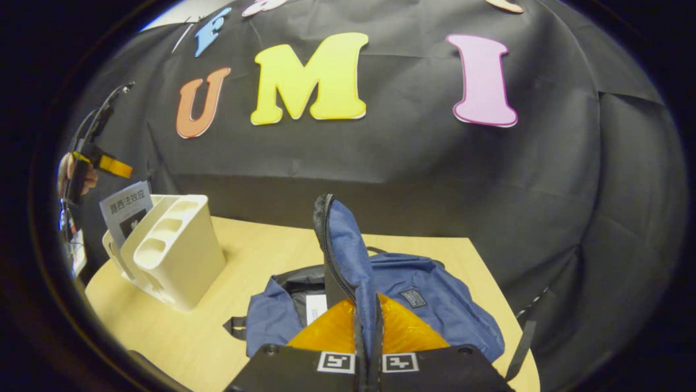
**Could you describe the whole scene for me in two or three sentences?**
A gripper with orange fingers is at a blue backpack lying on a light wooden table, with part of the bag raised between its fingers. A white holder with several compartments stands on the left side of the table. Behind it, colourful letters, including an orange U, a yellow M and a pink I, are fixed to a black cloth backdrop.

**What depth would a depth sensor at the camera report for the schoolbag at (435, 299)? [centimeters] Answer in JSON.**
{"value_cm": 30.4}

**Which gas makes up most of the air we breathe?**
Nitrogen

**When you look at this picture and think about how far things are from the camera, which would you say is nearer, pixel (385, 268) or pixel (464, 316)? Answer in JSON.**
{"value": "pixel (464, 316)"}

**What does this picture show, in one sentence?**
It shows a wide-angle view of a gripper handling a blue backpack on a wooden table in front of a black backdrop with colourful letters.

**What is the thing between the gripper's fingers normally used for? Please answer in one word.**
Carrying

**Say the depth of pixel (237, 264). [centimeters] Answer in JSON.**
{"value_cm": 48.3}

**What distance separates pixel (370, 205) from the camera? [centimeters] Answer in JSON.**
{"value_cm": 59.0}

